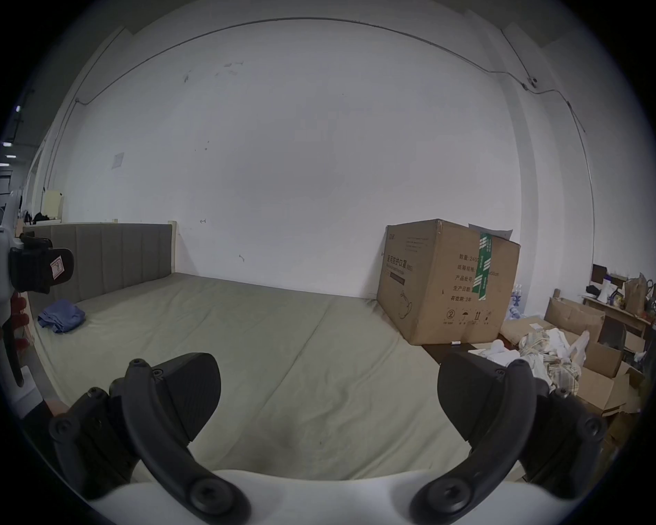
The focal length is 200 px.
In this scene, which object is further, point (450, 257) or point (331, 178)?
point (331, 178)

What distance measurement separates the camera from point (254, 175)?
1168 millimetres

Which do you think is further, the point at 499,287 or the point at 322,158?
the point at 322,158

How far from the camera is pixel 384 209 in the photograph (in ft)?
4.005

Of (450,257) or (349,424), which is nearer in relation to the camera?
(349,424)

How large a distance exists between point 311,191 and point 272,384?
1.087 meters

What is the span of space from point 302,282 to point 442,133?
60.55 inches

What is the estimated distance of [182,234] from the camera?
1.191 meters

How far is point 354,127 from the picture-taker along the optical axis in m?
1.136

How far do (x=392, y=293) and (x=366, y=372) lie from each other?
1.855 ft

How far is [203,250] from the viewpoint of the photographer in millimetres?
1216

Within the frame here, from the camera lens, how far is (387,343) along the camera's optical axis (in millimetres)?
688

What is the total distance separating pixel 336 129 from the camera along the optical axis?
1.137 m

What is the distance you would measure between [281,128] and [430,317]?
1421 mm

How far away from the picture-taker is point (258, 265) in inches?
49.00

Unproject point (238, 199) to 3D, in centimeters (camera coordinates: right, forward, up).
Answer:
(-59.7, 118.4, 42.4)

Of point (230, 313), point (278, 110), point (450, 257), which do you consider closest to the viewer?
point (450, 257)

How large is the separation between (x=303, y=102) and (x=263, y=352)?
5.042 feet

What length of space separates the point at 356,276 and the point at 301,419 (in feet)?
3.326

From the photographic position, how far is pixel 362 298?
1264 mm

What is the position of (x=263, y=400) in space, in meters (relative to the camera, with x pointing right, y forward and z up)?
(-0.142, 0.351, -0.305)

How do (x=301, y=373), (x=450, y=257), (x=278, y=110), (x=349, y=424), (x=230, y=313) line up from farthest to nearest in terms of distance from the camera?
(x=278, y=110) → (x=230, y=313) → (x=450, y=257) → (x=301, y=373) → (x=349, y=424)

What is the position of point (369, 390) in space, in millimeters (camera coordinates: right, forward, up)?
(106, 430, -329)
